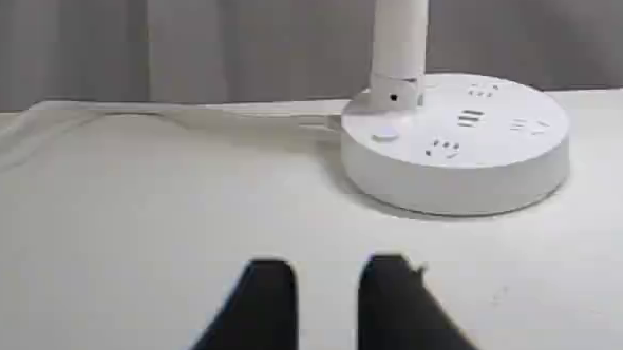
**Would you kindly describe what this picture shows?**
A robot's dark gripper fingers point over a pale tabletop towards a round base with power sockets and an upright post, with a cable running off to the left and a grey curtain-like backdrop behind.

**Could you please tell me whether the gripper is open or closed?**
It is open.

**In this picture, how far from the camera is the lamp at pixel 456,140 (centimeters)? Round it. Number only.**
57

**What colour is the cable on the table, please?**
The cable is white.

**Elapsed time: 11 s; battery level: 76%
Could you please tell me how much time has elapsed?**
11 s

**What distance is there between the spot at 149,214 and the lamp at pixel 456,140 (centimeters)? Round it. Number only.**
19

**How far off is the spot at 513,105 from whoever took this picture (centimeters)? Round it. Number only.**
61

**Quick one: depth of the spot at 1,188 (centimeters)? Round it. Number only.**
60

